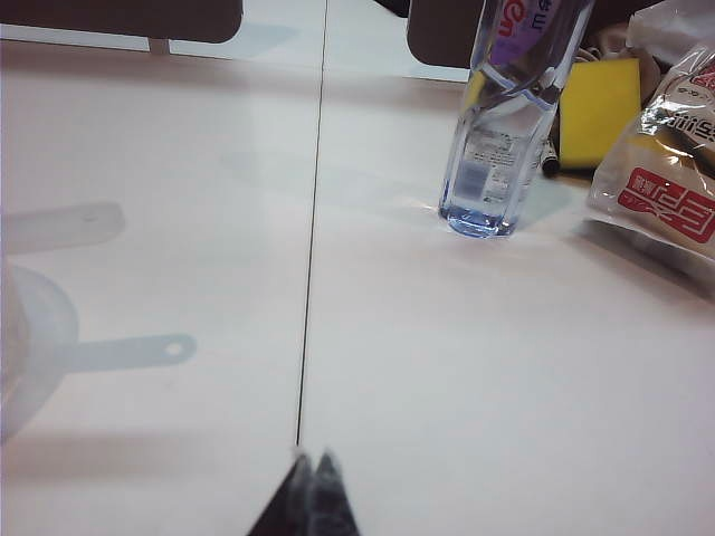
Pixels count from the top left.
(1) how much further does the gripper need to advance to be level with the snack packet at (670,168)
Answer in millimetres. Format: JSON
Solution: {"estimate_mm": 271}
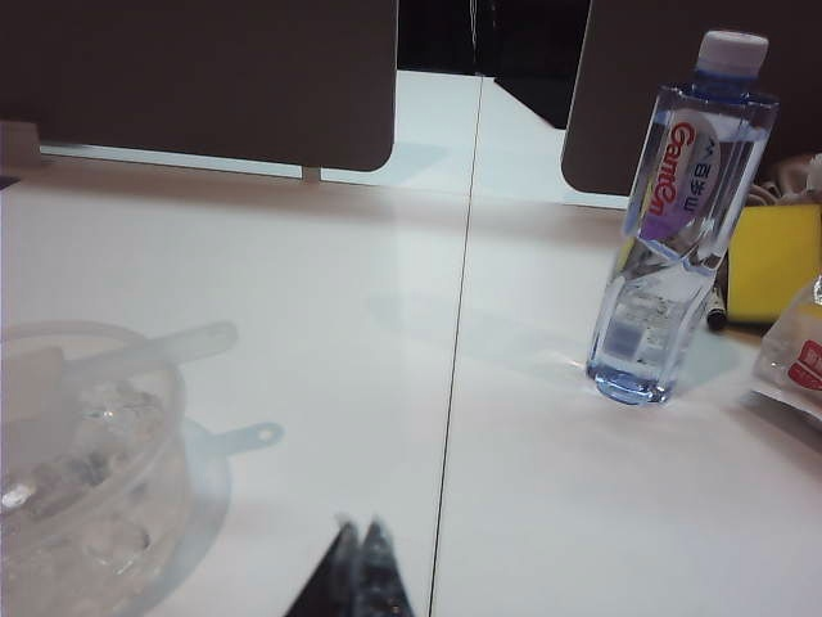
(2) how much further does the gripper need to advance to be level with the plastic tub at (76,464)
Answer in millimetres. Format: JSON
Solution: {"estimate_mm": 149}
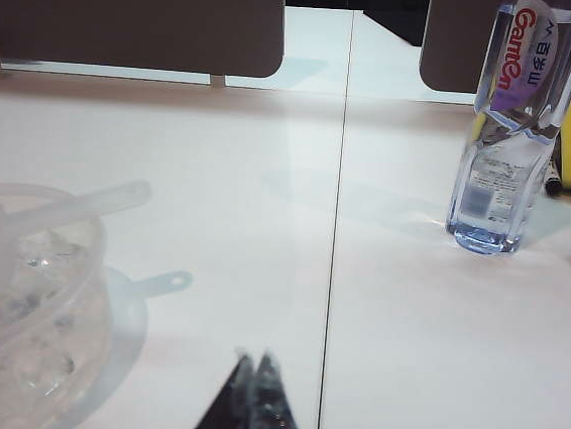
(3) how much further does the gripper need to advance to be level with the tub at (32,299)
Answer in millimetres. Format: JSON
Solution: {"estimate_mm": 138}
